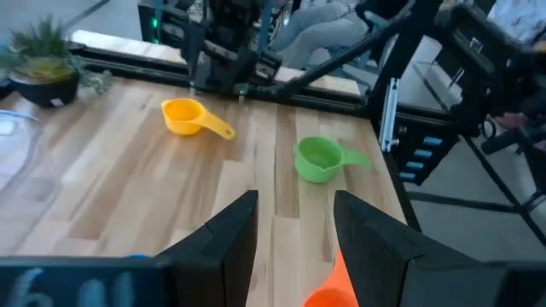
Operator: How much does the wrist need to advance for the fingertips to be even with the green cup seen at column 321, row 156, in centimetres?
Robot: Looks like 37 cm.
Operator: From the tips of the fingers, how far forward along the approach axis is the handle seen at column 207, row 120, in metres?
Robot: The handle seen at column 207, row 120 is 0.39 m ahead.
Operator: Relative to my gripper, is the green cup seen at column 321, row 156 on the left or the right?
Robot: Going by the photo, right.
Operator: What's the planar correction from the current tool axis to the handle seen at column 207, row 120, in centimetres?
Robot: In the gripper frame, pointing the fingers straight at the handle seen at column 207, row 120 calls for a shift of 13 cm left and 5 cm down.
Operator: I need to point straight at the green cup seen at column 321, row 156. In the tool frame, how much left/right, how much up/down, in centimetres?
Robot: To line the gripper up with the green cup seen at column 321, row 156 in its own frame, it should move 7 cm right and 12 cm down.
